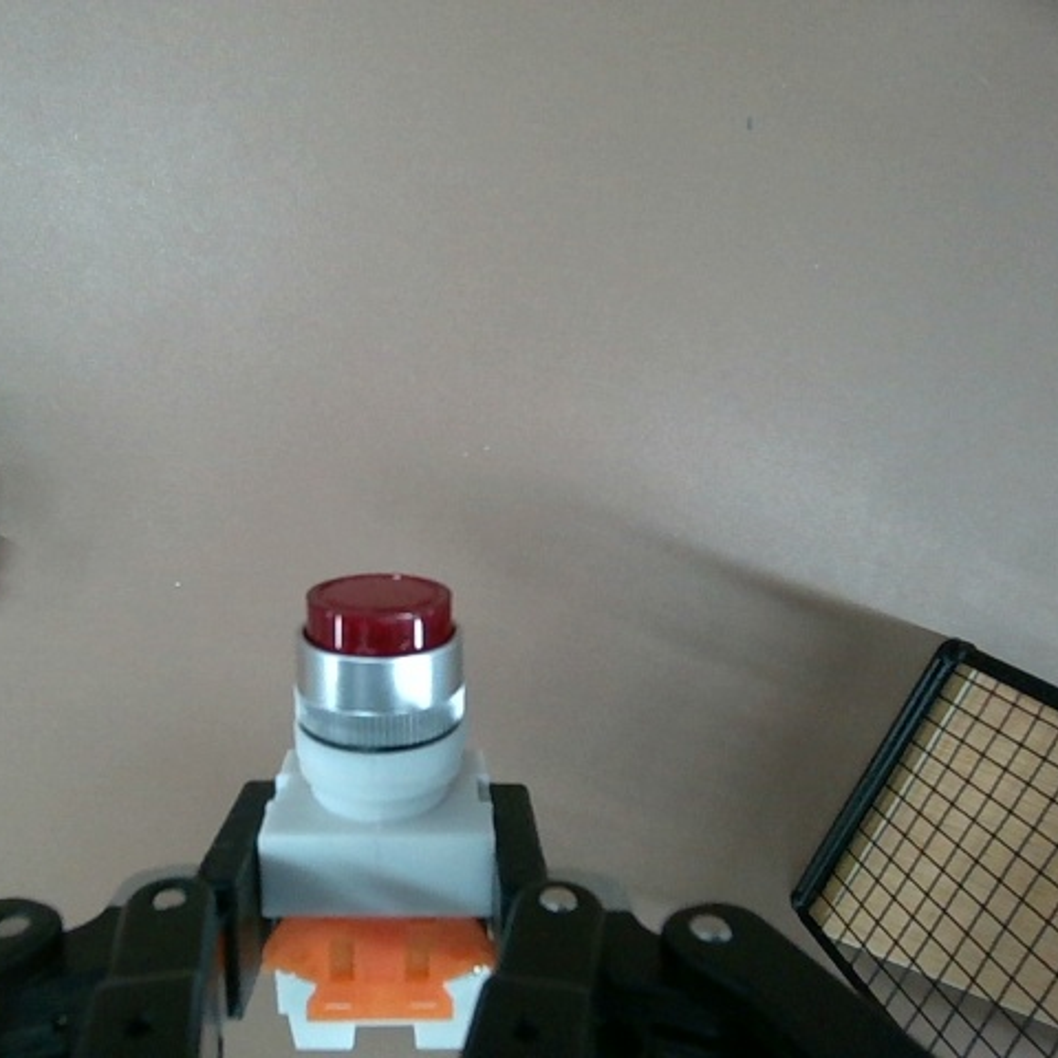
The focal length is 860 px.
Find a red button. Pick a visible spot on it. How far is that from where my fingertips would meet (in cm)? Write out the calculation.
Where the fingertips would meet: pixel (383, 861), depth: about 16.4 cm
Red button: pixel (369, 616), depth: about 12.9 cm
Forward = object depth - fingertip depth = 12.9 - 16.4 = -3.5 cm
Right of the fingertips: about 0.0 cm
Down from the fingertips: about -5.1 cm
Straight-line distance = sqrt(forward^2 + right^2 + down^2) = sqrt((-3.5)^2 + 0.0^2 + (-5.1)^2) = 6.2 cm
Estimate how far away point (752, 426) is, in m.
0.381
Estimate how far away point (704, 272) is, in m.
0.365
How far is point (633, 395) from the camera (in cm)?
37.4
